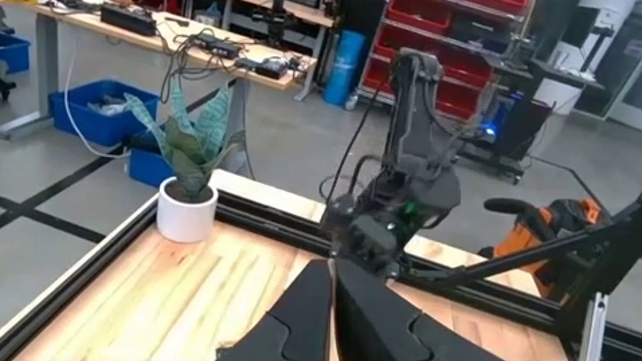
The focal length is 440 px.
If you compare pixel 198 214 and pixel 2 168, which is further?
pixel 2 168

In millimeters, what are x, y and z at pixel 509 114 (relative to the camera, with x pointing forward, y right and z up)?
(3954, 1645, 571)

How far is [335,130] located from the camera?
4061 mm

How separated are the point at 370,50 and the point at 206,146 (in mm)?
4114

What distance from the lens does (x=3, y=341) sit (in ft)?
1.441

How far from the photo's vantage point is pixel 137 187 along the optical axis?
91.99 inches

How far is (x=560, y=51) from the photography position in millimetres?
3765

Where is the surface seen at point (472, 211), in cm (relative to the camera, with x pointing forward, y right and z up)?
(318.9, 107.9, -22.6)

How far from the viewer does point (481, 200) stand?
340.1cm

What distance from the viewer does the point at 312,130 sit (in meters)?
3.896

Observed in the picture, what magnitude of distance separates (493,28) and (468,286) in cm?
390.7

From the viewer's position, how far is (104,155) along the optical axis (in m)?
2.534

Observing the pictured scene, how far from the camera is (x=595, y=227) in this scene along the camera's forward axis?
0.685m

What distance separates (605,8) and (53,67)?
13.477ft

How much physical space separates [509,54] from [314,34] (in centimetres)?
185.6

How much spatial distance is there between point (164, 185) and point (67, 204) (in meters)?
1.659

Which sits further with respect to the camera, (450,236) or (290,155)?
(290,155)

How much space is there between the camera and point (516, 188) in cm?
382.6

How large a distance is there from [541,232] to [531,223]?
4.79 inches

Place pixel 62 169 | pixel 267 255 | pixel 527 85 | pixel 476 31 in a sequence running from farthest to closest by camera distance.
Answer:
1. pixel 476 31
2. pixel 527 85
3. pixel 62 169
4. pixel 267 255

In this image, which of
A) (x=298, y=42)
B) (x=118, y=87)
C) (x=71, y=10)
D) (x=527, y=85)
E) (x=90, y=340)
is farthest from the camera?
(x=298, y=42)

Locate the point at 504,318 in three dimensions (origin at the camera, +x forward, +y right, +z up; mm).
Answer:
(765, 319, -243)

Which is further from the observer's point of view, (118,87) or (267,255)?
(118,87)
